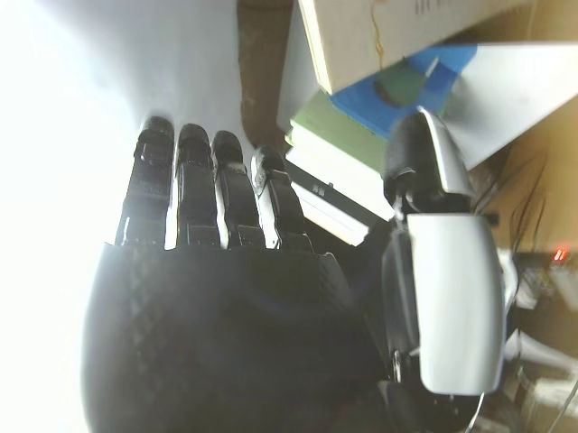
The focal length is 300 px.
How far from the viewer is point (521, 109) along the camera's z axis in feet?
1.433

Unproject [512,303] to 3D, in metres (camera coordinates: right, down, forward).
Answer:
(0.642, 0.197, 0.885)

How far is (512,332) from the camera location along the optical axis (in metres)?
0.962

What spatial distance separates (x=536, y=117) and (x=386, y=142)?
0.244m

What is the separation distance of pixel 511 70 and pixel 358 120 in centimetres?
23.3

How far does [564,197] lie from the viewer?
0.699m

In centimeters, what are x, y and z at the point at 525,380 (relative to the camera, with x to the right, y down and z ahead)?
(83.2, 52.3, 107.1)

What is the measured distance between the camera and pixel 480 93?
1.504 feet

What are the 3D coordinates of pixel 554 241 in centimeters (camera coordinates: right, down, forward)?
(58.5, 0.8, 67.0)

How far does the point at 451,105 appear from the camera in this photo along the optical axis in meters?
0.505

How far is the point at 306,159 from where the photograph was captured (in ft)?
1.365

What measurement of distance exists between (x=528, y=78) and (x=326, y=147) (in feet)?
0.990

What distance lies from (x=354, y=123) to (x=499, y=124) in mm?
264

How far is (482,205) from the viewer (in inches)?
40.42

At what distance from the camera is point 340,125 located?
0.386 m

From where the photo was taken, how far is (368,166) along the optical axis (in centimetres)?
36.3

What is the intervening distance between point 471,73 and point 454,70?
0.025 m
